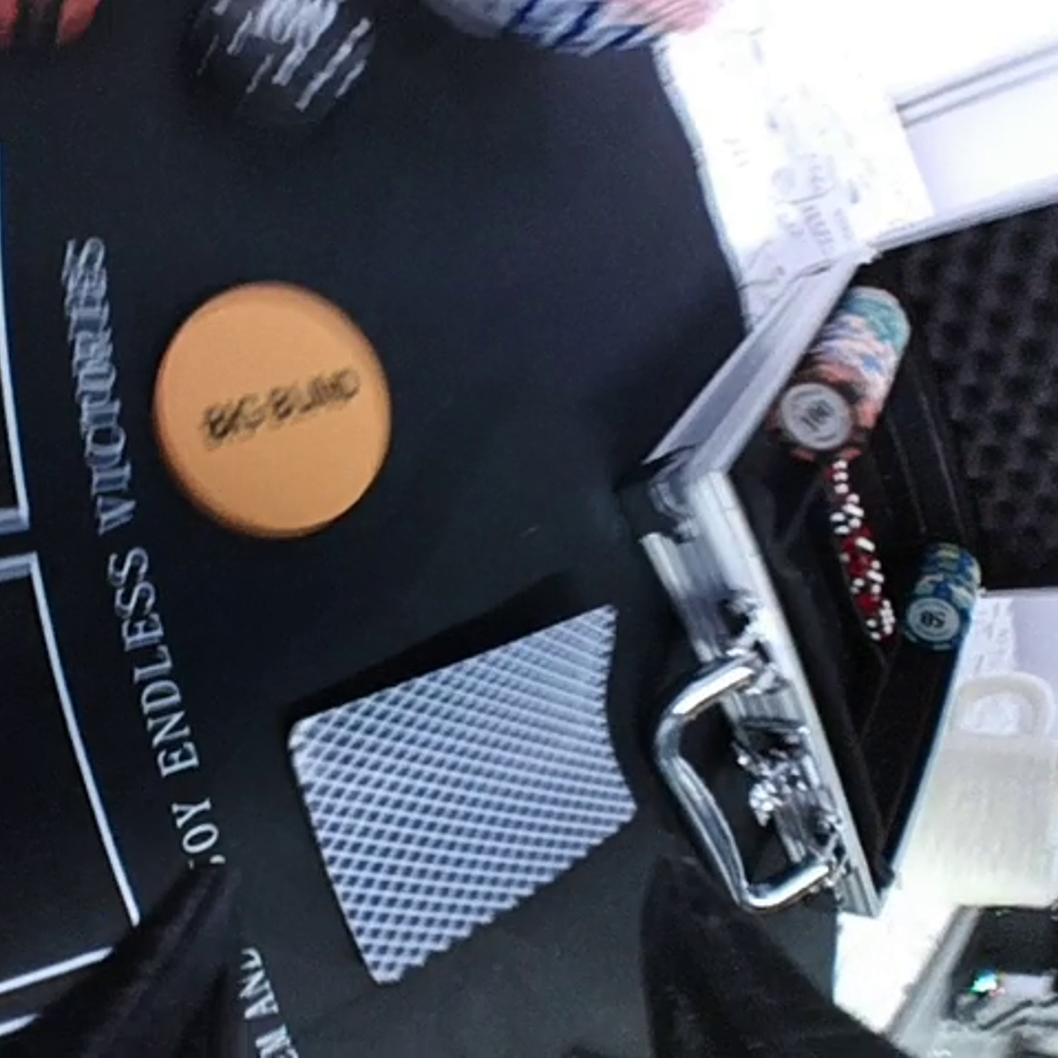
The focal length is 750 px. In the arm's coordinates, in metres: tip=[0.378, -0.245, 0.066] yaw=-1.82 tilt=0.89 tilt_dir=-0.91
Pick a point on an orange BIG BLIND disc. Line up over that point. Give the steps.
Orange BIG BLIND disc: at (268, 389)
Where the gripper would land: (285, 836)
Gap right in the picture: about -0.009 m
Gap up in the picture: about 0.084 m
Picture right, in the arm's axes = (cos(yaw), sin(yaw)) = (cos(-1.82), sin(-1.82)) = (-0.247, -0.969)
Picture up, in the arm's axes = (-sin(yaw), cos(yaw)) = (0.969, -0.247)
Move = gap right * picture right + gap up * picture up = -0.009 * (-0.247, -0.969) + 0.084 * (0.969, -0.247) = (0.084, -0.012) m
Goal = tip + move = (0.378, -0.245) + (0.084, -0.012) = (0.462, -0.257) m
Distance to move = sqrt(0.084^2 + (-0.012)^2) = 0.085 m
Lined up to begin with (within 0.02 m)? 0.085 >= 0.02, so no
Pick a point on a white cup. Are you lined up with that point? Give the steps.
White cup: at (981, 847)
Where the gripper would land: (285, 836)
Gap right in the picture: about 0.339 m
Gap up in the picture: about -0.068 m
Picture right, in the arm's axes = (cos(yaw), sin(yaw)) = (cos(-1.82), sin(-1.82)) = (-0.247, -0.969)
Picture up, in the arm's axes = (-sin(yaw), cos(yaw)) = (0.969, -0.247)
Move = gap right * picture right + gap up * picture up = 0.339 * (-0.247, -0.969) + (-0.068) * (0.969, -0.247) = (-0.150, -0.312) m
Goal = tip + move = (0.378, -0.245) + (-0.150, -0.312) = (0.228, -0.557) m
Distance to move = sqrt((-0.150)^2 + (-0.312)^2) = 0.346 m
Lined up (within 0.02 m)? 0.346 >= 0.02, so no
